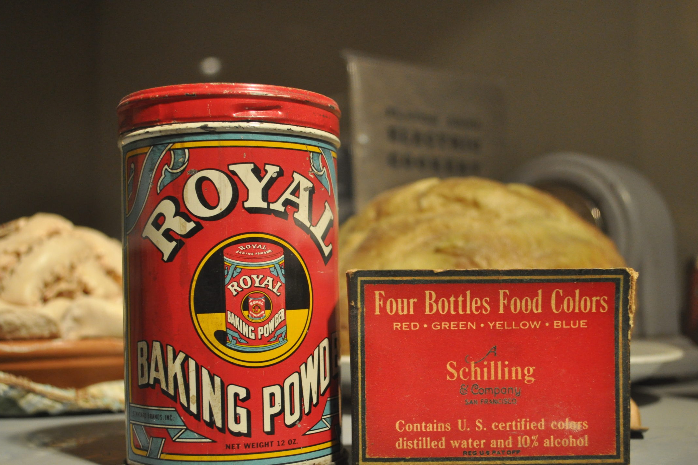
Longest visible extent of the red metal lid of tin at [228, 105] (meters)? 0.072
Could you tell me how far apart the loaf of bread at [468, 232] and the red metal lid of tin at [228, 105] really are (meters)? 0.179
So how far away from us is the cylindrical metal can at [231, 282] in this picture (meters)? 0.333
